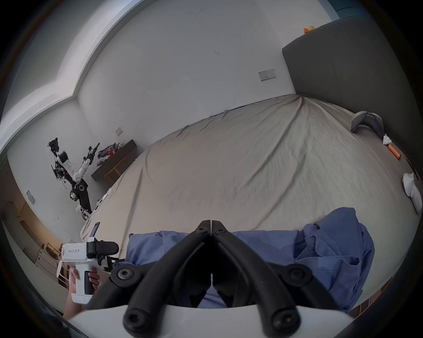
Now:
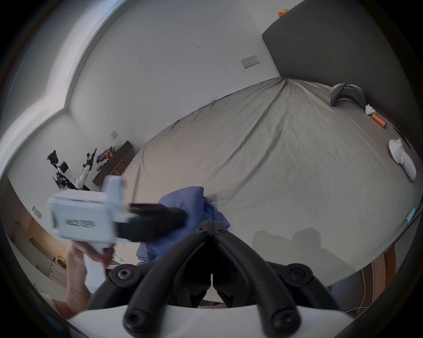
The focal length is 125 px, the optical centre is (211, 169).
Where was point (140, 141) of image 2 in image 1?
[144, 142]
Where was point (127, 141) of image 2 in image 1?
[132, 140]
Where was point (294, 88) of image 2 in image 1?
[312, 108]
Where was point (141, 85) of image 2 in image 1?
[153, 84]
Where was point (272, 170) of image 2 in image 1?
[299, 199]
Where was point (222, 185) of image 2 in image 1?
[242, 211]
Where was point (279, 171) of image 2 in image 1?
[306, 201]
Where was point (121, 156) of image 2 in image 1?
[123, 155]
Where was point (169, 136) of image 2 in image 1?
[177, 141]
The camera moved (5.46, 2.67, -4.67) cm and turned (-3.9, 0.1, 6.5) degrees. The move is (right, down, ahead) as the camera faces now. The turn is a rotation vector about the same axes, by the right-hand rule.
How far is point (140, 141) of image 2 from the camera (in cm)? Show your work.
Match in image 1: (144, 142)
Lens distortion: too large to triangulate
Estimated depth ≈ 170.5 cm
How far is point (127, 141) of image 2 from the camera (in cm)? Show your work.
Match in image 1: (132, 140)
Lens distortion: too large to triangulate
Estimated depth ≈ 170.2 cm
